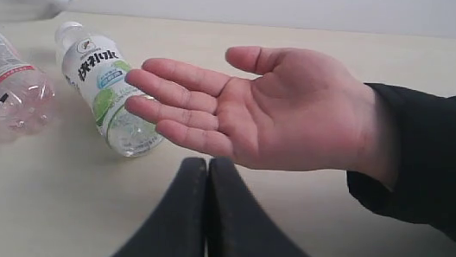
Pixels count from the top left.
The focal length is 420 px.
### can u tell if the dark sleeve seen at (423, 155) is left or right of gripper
right

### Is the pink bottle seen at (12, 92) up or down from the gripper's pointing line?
down

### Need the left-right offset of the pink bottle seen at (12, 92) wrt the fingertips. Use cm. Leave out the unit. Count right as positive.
-17

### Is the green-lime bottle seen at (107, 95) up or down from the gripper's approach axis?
down

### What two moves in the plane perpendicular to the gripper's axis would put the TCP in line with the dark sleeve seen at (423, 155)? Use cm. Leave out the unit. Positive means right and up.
(12, -5)

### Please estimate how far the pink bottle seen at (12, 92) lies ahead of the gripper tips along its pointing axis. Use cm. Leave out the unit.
26

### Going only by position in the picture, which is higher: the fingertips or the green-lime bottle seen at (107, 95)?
the green-lime bottle seen at (107, 95)

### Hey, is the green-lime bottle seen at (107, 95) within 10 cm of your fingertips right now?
no

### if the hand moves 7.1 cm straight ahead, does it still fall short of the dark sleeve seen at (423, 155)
yes

